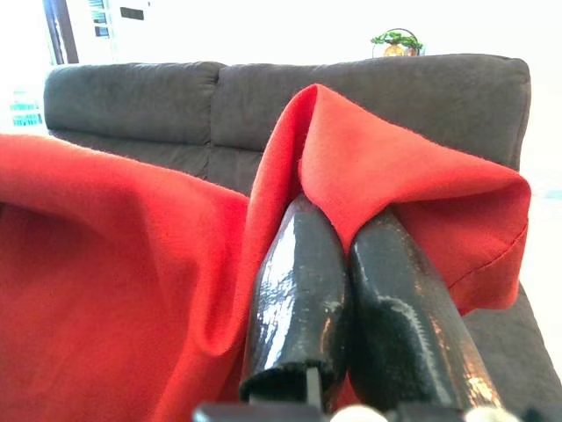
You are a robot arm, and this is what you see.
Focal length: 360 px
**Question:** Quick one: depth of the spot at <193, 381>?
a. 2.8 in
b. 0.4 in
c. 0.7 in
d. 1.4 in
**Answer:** a

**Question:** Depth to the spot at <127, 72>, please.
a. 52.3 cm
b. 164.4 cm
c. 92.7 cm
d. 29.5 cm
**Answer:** c

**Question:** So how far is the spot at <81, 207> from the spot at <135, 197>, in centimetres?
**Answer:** 1.6 cm.

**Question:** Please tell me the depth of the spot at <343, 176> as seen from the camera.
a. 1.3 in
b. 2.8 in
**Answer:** b

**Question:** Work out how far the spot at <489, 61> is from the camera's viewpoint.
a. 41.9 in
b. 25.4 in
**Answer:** b

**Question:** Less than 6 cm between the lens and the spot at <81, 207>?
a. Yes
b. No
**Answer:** b

